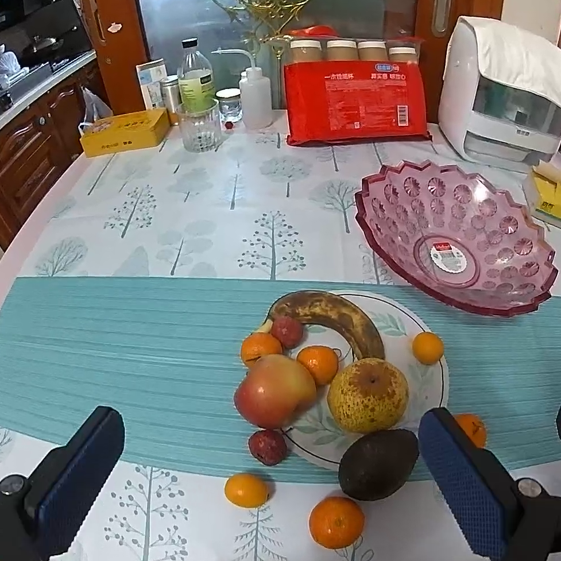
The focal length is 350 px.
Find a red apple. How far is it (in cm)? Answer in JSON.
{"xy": [274, 391], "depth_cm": 27.9}
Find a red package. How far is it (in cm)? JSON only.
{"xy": [358, 101], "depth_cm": 54.2}
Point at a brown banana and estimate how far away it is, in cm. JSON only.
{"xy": [340, 317], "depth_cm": 35.9}
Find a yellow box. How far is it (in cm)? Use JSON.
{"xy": [124, 132], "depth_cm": 62.1}
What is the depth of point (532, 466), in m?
0.27
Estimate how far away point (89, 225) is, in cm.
51.2
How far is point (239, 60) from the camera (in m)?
0.58
